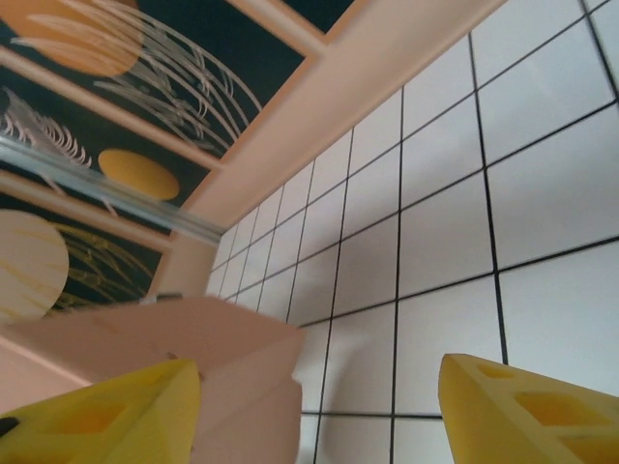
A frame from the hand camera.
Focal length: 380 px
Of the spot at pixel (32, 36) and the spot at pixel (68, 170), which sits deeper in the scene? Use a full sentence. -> In this photo, of the spot at pixel (32, 36) and the spot at pixel (68, 170), the more distant one is the spot at pixel (68, 170).
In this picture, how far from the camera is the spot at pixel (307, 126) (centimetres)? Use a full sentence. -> Measured from the camera, the spot at pixel (307, 126) is 63.9 centimeters away.
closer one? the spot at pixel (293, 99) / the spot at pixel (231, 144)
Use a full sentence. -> Out of the spot at pixel (293, 99) and the spot at pixel (231, 144), closest to the camera is the spot at pixel (293, 99).
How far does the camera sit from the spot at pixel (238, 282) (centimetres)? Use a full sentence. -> The spot at pixel (238, 282) appears at a camera distance of 72.8 centimeters.
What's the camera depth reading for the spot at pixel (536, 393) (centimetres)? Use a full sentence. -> The spot at pixel (536, 393) has a depth from the camera of 7.0 centimeters.
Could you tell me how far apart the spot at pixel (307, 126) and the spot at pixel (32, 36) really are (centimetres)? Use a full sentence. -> A string stretched from the spot at pixel (307, 126) to the spot at pixel (32, 36) would measure 43.6 centimeters.
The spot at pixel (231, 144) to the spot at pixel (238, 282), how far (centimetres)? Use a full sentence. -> The distance of the spot at pixel (231, 144) from the spot at pixel (238, 282) is about 26.0 centimeters.
